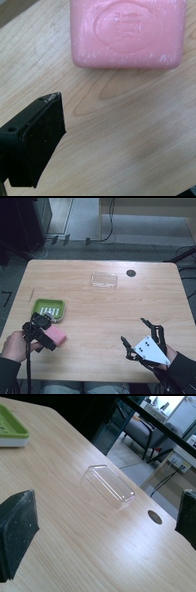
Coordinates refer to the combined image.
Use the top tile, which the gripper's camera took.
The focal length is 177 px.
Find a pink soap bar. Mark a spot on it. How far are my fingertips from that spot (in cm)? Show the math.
Where the fingertips would meet: at (139, 108), depth ≈ 11.2 cm
Pink soap bar: at (128, 32), depth ≈ 11.4 cm
Forward = object depth - fingertip depth = 11.4 - 11.2 = 0.2 cm
Right of the fingertips ≈ -0.7 cm
Down from the fingertips ≈ -4.8 cm
Distance = √(forward² + right² + down²) = √(0.2² + (-0.7)² + (-4.8)²) = 4.9 cm
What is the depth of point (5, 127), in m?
0.064
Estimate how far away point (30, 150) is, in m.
0.066
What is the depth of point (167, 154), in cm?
16.9
